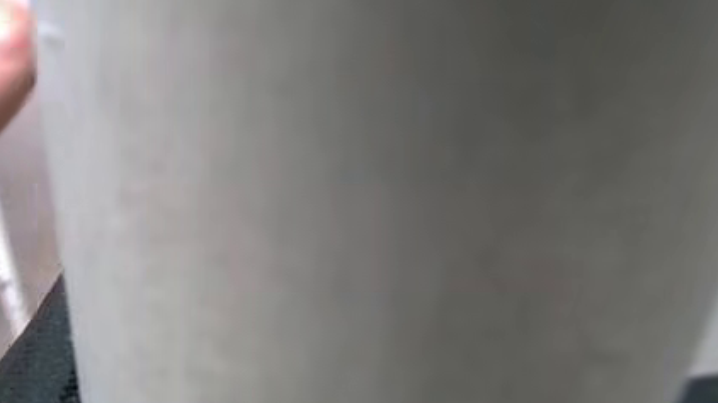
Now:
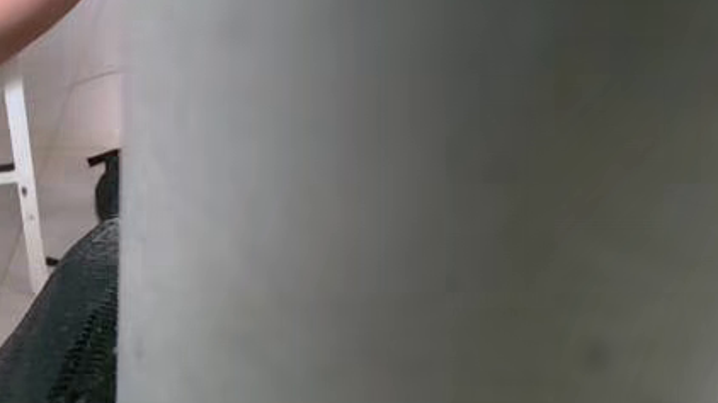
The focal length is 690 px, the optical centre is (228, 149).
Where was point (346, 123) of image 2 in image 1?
out of view
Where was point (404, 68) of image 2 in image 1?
out of view
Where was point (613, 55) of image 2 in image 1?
out of view
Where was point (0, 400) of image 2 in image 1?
on the gripper
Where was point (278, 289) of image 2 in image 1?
out of view
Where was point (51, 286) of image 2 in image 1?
on the gripper
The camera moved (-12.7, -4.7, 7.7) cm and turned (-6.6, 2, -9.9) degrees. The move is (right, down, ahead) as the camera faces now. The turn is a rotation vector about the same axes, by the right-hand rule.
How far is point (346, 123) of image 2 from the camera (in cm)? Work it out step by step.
In image 1: out of view, so can't triangulate
Estimated depth ≈ 4.9 cm
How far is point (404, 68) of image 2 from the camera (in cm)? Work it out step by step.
In image 1: out of view, so can't triangulate
Estimated depth ≈ 4.7 cm
